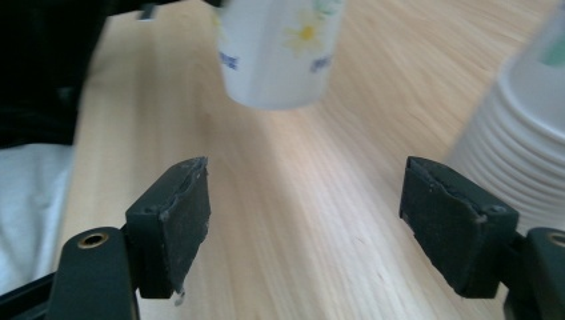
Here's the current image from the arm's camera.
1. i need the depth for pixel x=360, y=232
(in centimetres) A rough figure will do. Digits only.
20
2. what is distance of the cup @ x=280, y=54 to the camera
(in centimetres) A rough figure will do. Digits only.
12
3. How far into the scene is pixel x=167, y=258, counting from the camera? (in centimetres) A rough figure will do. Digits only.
7
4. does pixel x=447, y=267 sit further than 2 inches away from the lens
yes
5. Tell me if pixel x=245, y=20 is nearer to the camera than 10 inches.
yes
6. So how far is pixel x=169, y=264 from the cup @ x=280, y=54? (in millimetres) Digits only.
94
